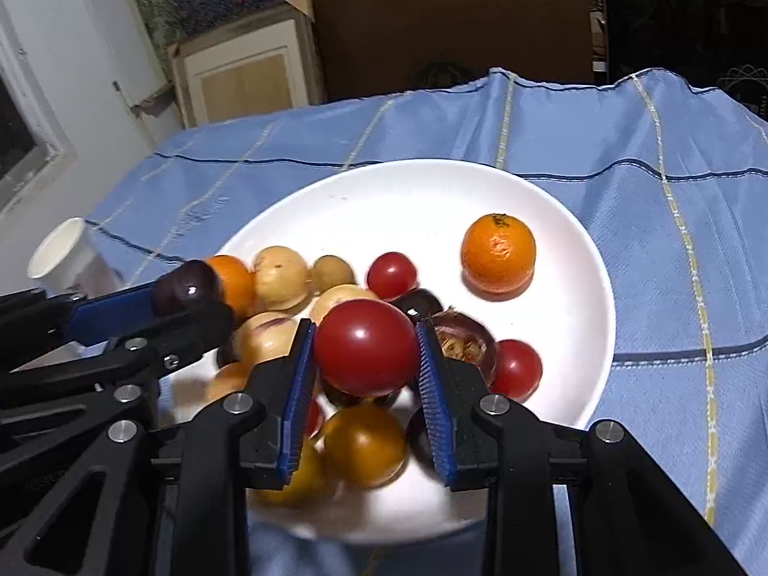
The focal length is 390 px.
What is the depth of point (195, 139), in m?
0.570
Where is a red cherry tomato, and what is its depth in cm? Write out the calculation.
Location: (364, 342)
Opposite edges: (314, 347), (418, 347)
Size in pixels = 418 - 314 = 104 px
Actual size ~ 2.9 cm
Distance from the camera = focal length * actual size / size in pixels = 390 * 2.9 / 104 = 10.9 cm
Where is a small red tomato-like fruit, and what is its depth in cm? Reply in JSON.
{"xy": [520, 368], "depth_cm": 15.9}
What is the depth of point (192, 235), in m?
0.364
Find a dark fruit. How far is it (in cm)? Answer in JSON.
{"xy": [189, 285], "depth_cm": 14.0}
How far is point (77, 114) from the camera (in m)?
1.054
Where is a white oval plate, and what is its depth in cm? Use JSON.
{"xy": [414, 207], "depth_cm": 28.6}
